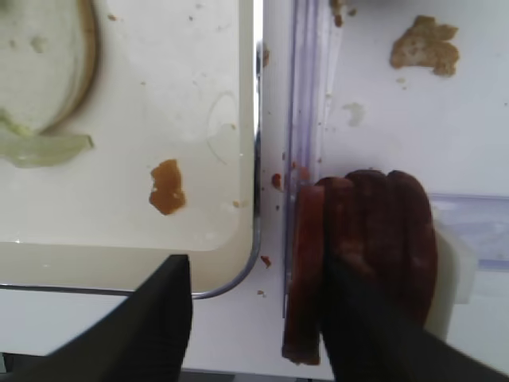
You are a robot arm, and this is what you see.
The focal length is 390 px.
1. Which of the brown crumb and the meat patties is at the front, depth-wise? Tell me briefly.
Looks like the meat patties.
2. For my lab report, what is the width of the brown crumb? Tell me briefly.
Best guess: 1.4 centimeters.
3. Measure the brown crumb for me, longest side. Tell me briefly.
Somewhere around 2.4 centimeters.
